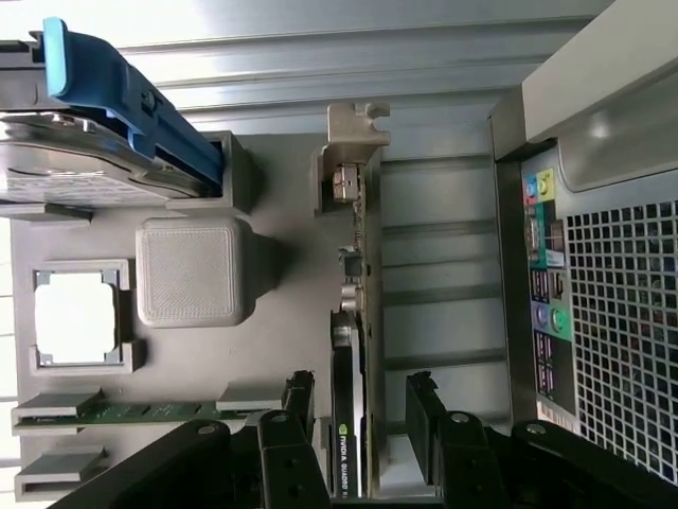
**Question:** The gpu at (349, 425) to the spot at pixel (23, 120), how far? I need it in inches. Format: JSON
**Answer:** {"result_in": 6}

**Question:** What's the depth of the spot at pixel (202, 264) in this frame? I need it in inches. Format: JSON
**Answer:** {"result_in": 4}

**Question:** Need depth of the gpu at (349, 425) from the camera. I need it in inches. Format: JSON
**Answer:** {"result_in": 7}

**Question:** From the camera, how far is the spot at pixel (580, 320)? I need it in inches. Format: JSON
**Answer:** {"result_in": 8}

